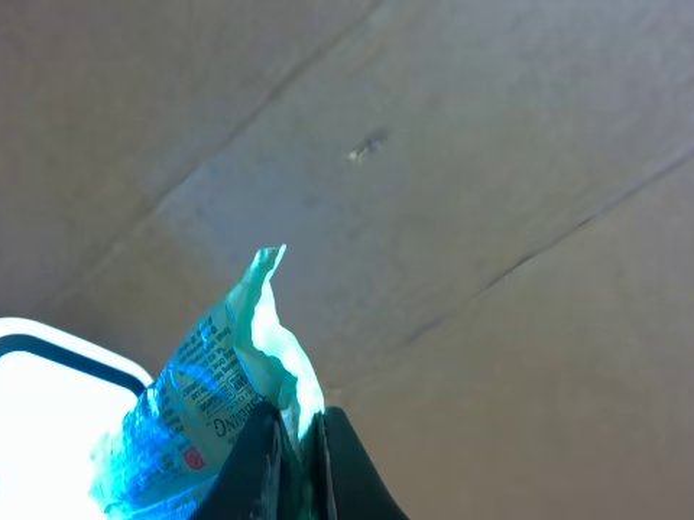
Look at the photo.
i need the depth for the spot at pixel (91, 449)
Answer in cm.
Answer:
about 17.2 centimeters
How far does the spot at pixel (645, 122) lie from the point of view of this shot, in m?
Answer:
about 0.222 meters
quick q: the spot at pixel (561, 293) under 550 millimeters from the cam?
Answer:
yes
